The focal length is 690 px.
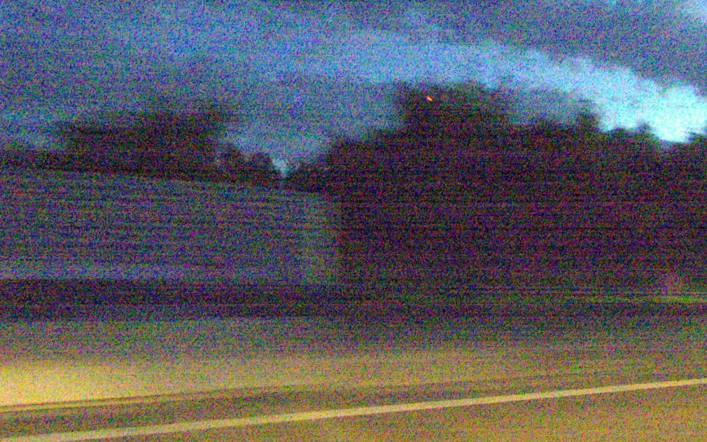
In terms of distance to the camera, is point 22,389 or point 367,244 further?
point 367,244

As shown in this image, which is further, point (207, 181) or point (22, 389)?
point (207, 181)

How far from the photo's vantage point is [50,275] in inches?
973

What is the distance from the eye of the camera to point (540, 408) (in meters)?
7.44

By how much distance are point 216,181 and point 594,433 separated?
28.4 m

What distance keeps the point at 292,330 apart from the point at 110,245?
19.3 metres

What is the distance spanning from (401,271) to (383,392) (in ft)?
88.3

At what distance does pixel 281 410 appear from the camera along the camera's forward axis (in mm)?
7123

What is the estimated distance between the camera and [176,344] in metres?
7.63

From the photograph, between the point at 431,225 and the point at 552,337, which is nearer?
the point at 552,337

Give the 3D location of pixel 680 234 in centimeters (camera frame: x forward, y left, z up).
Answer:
(4576, -2234, -84)

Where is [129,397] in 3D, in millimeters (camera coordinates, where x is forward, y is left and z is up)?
(7282, 2337, -1779)

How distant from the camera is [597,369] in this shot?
33.5 feet

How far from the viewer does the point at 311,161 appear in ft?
156

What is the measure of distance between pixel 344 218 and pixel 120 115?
12.4 meters

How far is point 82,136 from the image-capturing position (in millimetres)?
38371

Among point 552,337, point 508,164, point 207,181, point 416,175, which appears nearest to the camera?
point 552,337

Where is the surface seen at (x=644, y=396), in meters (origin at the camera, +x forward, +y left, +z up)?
(8.27, -3.64, -2.11)

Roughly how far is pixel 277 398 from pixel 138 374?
1.52m

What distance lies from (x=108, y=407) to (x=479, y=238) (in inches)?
1223

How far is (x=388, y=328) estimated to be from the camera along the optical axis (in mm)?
8875

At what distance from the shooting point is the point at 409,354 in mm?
8937

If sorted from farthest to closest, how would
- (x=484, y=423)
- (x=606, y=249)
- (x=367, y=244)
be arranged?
(x=606, y=249), (x=367, y=244), (x=484, y=423)
